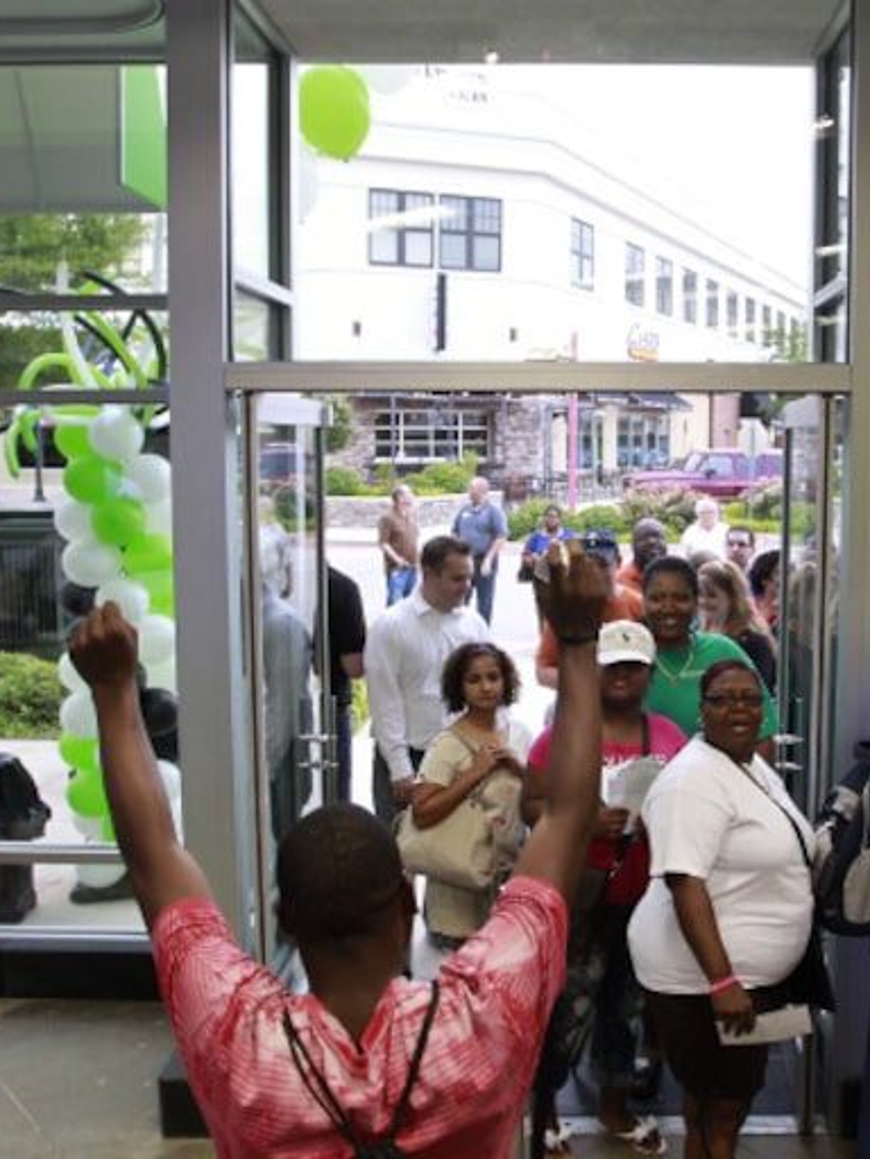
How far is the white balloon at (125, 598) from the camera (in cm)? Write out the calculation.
Endpoints: (98, 586), (149, 613)
True span: about 21.2 cm
Apparent span = sqrt((149 - 98)^2 + (613 - 586)^2) = 58 px
Focal length: about 1340 px
Depth = focal length * true span / apparent span = 1340 * 21.2 / 58 = 489.8 cm
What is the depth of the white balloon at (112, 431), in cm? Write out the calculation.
Endpoints: (117, 405), (117, 464)
True span: about 20.8 cm
Apparent span = 464 - 405 = 59 px
Depth = focal length * true span / apparent span = 1340 * 20.8 / 59 = 472.4 cm
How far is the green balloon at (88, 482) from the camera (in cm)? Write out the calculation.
Endpoints: (62, 477), (121, 477)
True span: about 21.3 cm
Apparent span = 121 - 62 = 59 px
Depth = focal length * true span / apparent span = 1340 * 21.3 / 59 = 483.8 cm
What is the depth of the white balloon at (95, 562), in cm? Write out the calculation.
Endpoints: (60, 562), (121, 562)
True span: about 22.6 cm
Apparent span = 121 - 60 = 61 px
Depth = focal length * true span / apparent span = 1340 * 22.6 / 61 = 496.5 cm
